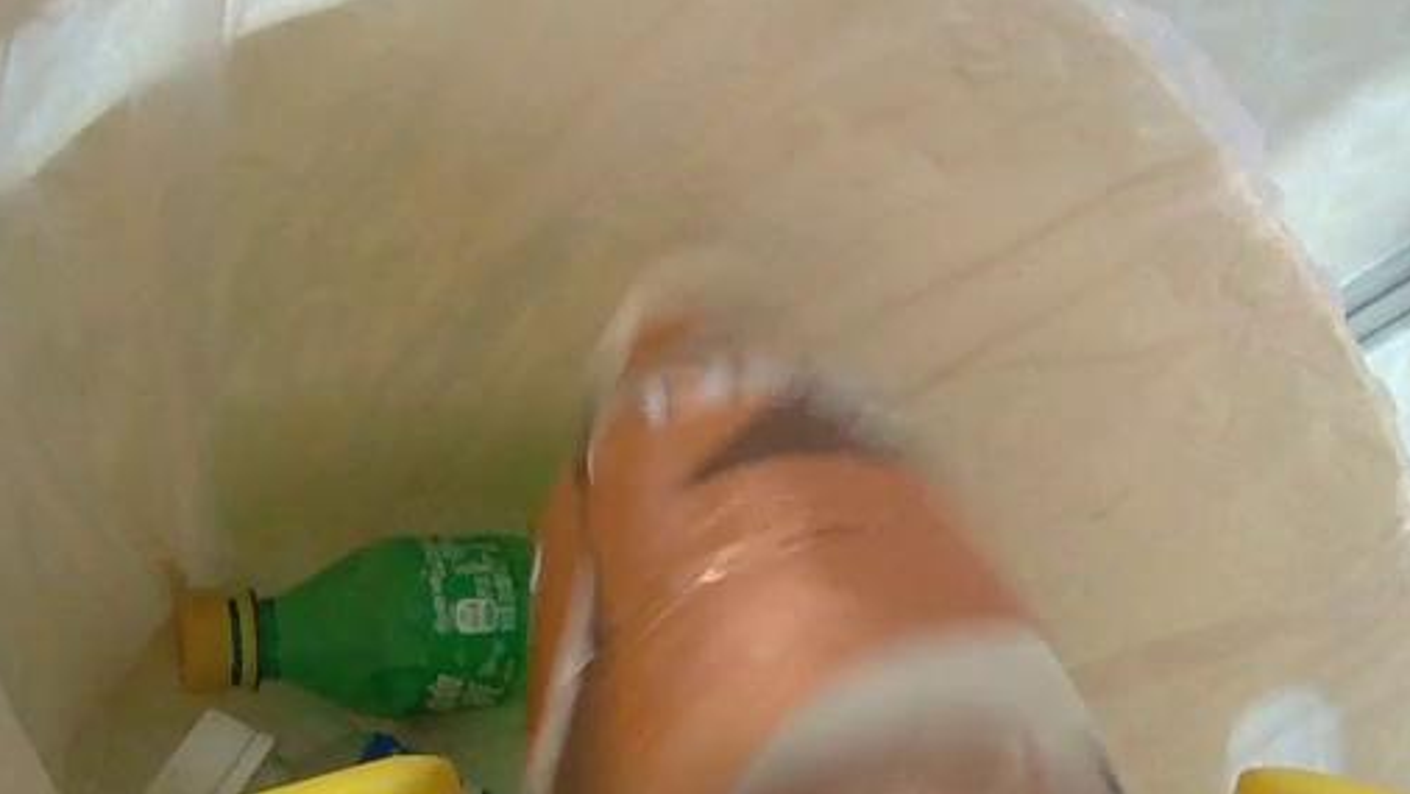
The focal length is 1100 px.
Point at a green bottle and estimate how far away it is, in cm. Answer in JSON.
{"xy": [394, 625], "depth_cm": 33.0}
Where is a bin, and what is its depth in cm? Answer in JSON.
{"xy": [1146, 318], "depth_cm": 27.0}
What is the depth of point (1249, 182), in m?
0.25
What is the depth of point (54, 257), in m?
0.16
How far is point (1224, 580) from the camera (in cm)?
25.5
